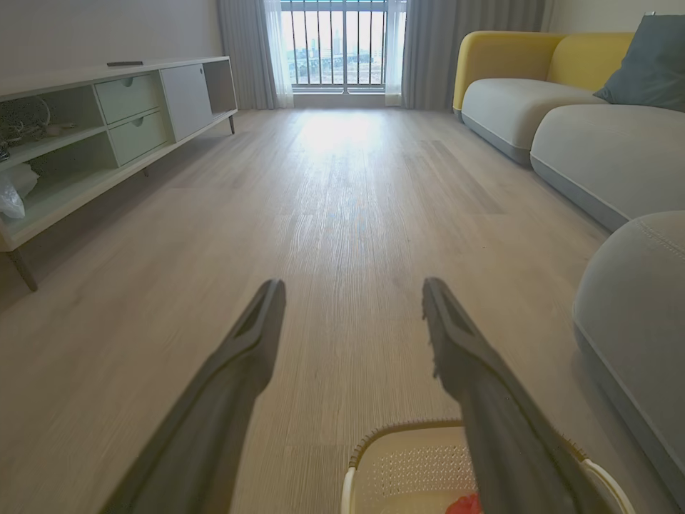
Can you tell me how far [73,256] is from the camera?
45.50 inches

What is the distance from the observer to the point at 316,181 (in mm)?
1640

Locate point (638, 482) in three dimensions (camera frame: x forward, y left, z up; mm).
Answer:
(504, -461, -353)

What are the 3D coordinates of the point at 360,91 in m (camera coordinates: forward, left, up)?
(3.233, -0.169, 1.560)

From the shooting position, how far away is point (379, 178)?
166.7 centimetres

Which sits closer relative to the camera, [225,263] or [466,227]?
[225,263]

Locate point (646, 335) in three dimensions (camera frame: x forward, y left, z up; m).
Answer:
(0.478, -0.445, -0.117)

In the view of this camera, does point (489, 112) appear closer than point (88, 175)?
No

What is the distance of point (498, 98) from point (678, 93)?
2.760ft

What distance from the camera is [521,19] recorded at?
2.824 metres

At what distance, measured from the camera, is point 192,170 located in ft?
6.024

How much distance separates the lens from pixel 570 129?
1.289m

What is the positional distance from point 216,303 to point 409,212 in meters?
0.774

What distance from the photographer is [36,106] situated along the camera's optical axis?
3.553ft

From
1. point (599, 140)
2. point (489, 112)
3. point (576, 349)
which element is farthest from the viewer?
point (489, 112)

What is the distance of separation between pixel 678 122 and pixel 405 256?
1.038m

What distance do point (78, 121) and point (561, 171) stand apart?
5.815 ft

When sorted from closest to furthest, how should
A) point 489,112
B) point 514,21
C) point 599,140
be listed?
point 599,140, point 489,112, point 514,21

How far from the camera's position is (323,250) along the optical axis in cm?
112.5

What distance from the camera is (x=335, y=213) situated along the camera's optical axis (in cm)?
135.1

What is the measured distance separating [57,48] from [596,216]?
210.9 cm

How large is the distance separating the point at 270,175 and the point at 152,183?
55.4 centimetres

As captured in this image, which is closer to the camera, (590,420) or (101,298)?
(590,420)
